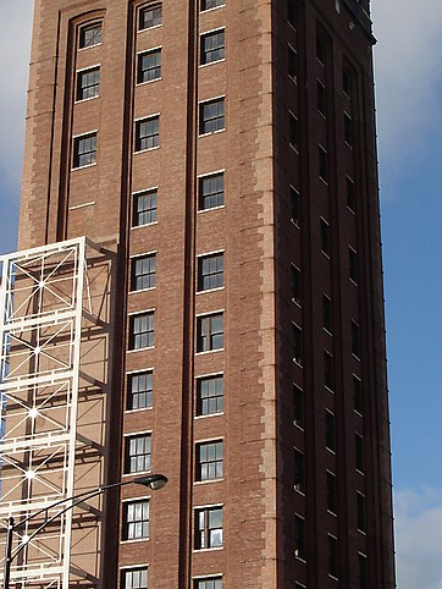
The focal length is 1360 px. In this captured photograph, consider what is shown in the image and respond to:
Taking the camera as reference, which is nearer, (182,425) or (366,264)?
(182,425)

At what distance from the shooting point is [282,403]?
5901 centimetres

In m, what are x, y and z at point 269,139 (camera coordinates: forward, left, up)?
(63.82, -2.26, 7.25)

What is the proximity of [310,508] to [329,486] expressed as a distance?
12.1 feet

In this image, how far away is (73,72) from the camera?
72.0 m

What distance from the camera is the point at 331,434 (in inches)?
2566

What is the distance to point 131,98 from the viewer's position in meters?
69.0

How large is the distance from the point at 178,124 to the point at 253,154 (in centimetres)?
471

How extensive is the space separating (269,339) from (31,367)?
40.5ft

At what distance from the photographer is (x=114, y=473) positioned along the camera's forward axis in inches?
2376

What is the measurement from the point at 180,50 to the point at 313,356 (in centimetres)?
1718

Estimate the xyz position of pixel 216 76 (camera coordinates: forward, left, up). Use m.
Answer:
(67.46, 0.22, 10.83)

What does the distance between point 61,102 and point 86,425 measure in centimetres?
1874

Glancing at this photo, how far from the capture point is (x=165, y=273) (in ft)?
208

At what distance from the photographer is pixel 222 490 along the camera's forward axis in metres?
58.0

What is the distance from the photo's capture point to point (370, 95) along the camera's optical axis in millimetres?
80068

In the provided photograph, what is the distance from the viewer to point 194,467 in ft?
194

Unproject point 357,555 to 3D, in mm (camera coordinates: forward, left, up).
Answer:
(64934, -6491, -12446)

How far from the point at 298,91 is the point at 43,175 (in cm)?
1386

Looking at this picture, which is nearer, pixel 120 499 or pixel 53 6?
pixel 120 499
